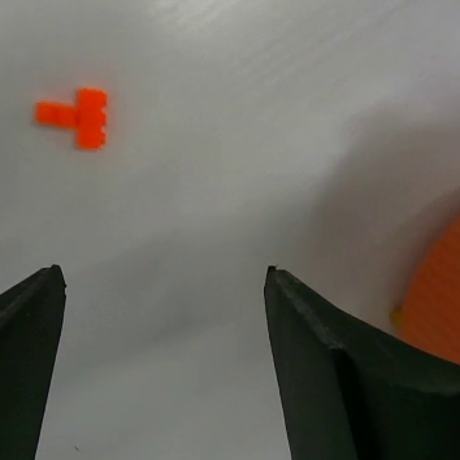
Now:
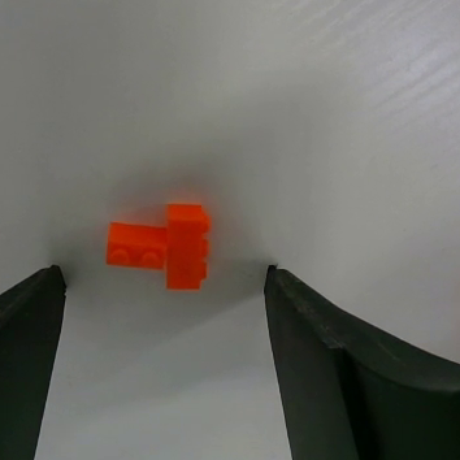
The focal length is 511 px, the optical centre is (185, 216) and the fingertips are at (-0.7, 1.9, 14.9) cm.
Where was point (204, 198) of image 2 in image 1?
[103, 85]
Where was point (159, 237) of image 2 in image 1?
[71, 111]
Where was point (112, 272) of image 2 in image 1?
[37, 132]
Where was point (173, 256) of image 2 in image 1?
[80, 123]
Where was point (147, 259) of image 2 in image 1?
[62, 125]
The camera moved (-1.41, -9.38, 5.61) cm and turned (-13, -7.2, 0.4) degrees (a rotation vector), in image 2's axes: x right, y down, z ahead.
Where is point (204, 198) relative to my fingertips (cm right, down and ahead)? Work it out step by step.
Same point in image 1: (103, 85)
Lens distortion: small
Without the rotation = (103, 85) rotated by (13, 7.2, -0.4) degrees = (162, -46)
Disparity in y = -46 - 198 = -244 px
Pixels from centre = -46 - 216 = -262 px
Depth = (focal length × move down - pixels from centre × move ahead) / disparity = (511 × (-9.38) - (-262) × 5.61) / (-244) = (-4793.18 - (-1469.82)) / (-244) = -3323.36 / (-244) = 13.6 cm
Right of the camera = (x - centre x) × depth / focal length = (204 - 185) × 13.6 / 511 = 0.5 cm
Down from the camera = (y - centre y) × depth / focal length = (198 - 216) × 13.6 / 511 = -0.5 cm
Offset = (right, down, depth) - fingertips = (0.5, -0.5, 13.6) - (-0.7, 1.9, 14.9) = (1.2, -2.4, -1.3) cm
Is that point where the fingertips would close? no
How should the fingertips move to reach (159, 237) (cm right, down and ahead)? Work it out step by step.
Same point in image 1: (71, 111)
Lens distortion: small
Without the rotation = (71, 111) rotated by (13, 7.2, -0.4) degrees = (130, -14)
Disparity in y = -14 - 237 = -251 px
Pixels from centre = -14 - 216 = -230 px
Depth = (focal length × move down - pixels from centre × move ahead) / disparity = (511 × (-9.38) - (-230) × 5.61) / (-251) = (-4793.18 - (-1290.3)) / (-251) = -3502.88 / (-251) = 14.0 cm
Right of the camera = (x - centre x) × depth / focal length = (159 - 185) × 14.0 / 511 = -0.7 cm
Down from the camera = (y - centre y) × depth / focal length = (237 - 216) × 14.0 / 511 = 0.6 cm
Offset = (right, down, depth) - fingertips = (-0.7, 0.6, 14.0) - (-0.7, 1.9, 14.9) = (0.0, -1.3, -0.9) cm
Is that point where the fingertips would close? maybe
